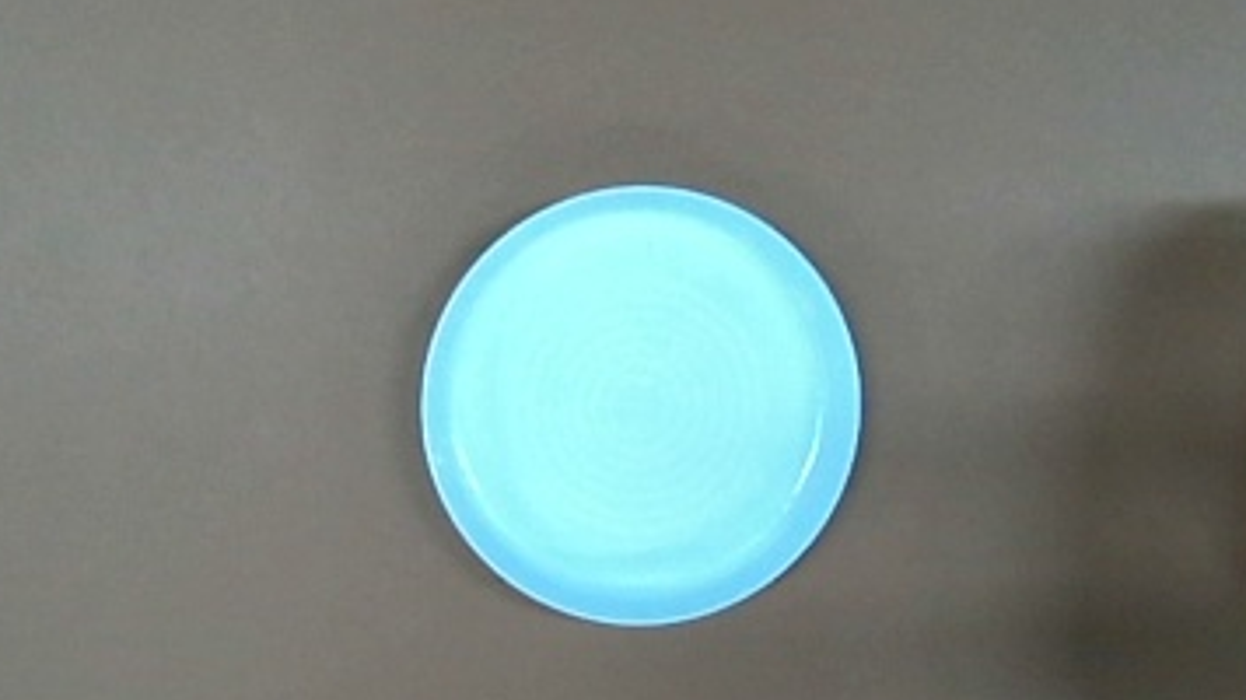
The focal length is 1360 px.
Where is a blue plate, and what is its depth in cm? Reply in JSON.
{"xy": [645, 365], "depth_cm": 58.6}
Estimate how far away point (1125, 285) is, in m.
0.59
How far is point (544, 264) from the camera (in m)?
0.58
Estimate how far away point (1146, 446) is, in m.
0.60
